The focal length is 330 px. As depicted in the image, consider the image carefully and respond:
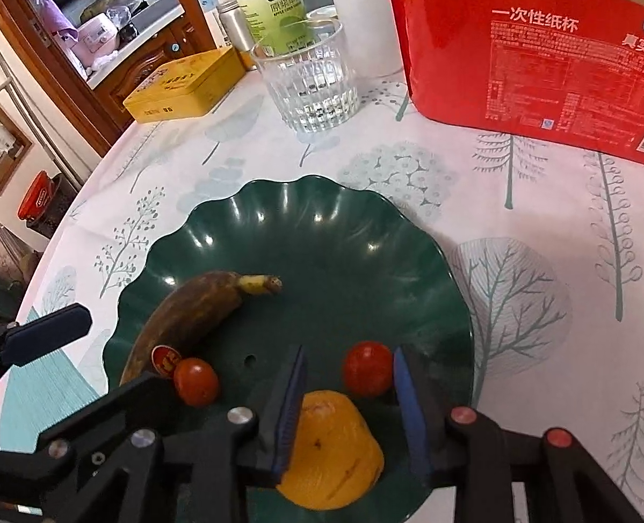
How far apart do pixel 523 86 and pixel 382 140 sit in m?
0.124

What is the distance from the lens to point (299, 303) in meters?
0.199

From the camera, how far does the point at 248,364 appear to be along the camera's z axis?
0.618 feet

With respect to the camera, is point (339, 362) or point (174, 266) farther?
point (174, 266)

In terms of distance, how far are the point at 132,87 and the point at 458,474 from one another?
146.0 cm

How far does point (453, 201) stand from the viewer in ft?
0.690

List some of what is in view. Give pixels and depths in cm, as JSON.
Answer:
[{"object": "orange fruit", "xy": [329, 457], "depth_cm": 11.1}]

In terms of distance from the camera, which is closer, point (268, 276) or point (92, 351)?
point (268, 276)

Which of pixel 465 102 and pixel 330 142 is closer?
pixel 465 102

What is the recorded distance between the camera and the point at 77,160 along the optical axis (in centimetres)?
111.7

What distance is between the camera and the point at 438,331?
0.154m

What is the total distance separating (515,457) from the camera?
0.060m

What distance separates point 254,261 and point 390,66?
24.9 centimetres

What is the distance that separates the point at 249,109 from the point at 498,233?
11.61 inches

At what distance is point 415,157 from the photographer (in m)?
0.239

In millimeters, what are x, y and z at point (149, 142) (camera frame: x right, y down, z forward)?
(-240, -164, 387)

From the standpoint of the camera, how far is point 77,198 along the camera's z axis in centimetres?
39.4

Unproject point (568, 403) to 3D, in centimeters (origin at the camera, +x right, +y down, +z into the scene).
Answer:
(13.3, 7.8, 12.9)
